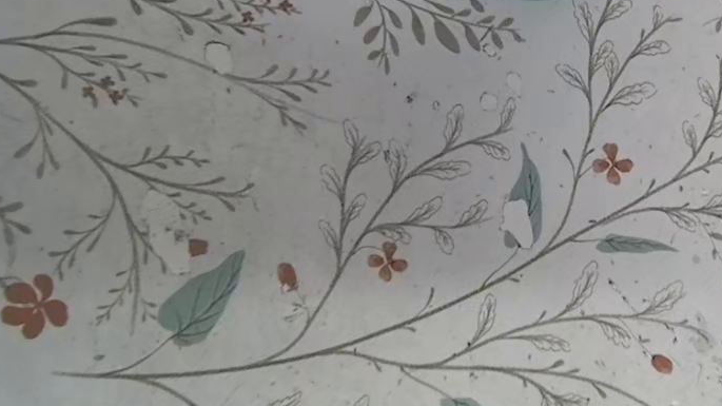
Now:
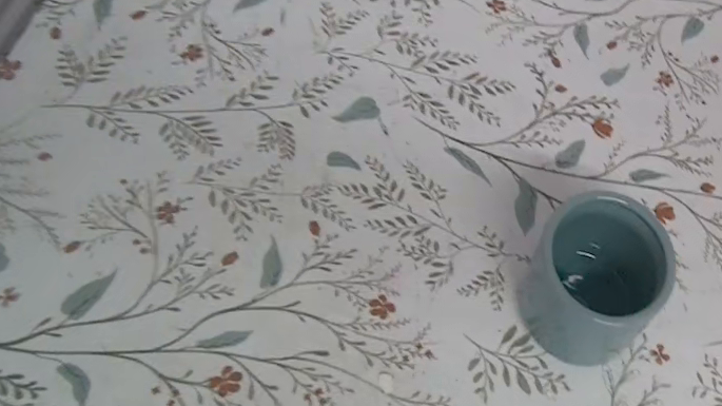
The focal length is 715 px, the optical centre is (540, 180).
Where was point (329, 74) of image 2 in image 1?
out of view
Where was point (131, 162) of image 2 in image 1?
out of view
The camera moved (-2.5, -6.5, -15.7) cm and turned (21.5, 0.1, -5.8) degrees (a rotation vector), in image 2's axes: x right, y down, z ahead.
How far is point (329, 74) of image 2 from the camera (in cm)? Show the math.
Same point in image 1: out of view, so can't triangulate
Estimated depth ~ 49.9 cm
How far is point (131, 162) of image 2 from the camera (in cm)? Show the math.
Same point in image 1: out of view, so can't triangulate
Estimated depth ~ 43.7 cm
